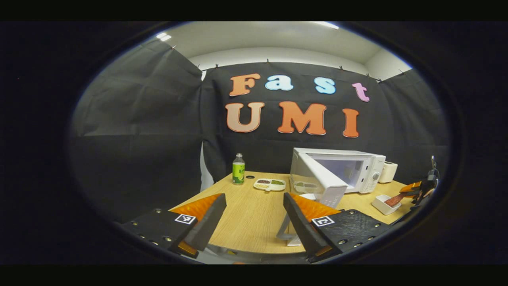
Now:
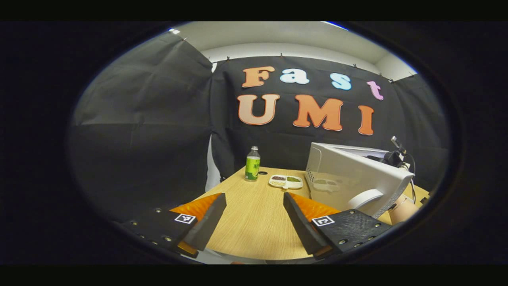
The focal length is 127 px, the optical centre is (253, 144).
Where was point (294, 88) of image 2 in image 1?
[278, 95]
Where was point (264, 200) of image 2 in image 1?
[250, 201]
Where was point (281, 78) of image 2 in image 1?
[267, 85]
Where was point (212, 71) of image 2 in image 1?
[201, 80]
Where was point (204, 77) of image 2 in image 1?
[193, 86]
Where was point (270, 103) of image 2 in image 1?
[256, 111]
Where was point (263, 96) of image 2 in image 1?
[249, 104]
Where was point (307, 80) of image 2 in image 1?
[291, 86]
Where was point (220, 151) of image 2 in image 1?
[212, 157]
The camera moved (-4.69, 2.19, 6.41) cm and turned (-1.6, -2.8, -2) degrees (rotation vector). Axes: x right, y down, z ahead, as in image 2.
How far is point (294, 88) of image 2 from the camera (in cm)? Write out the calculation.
In image 1: (278, 95)
Lens distortion: too large to triangulate
Depth by eye: about 84.0 cm
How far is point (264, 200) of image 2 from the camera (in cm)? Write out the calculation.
In image 1: (250, 201)
Lens distortion: too large to triangulate
Depth by eye: about 40.8 cm
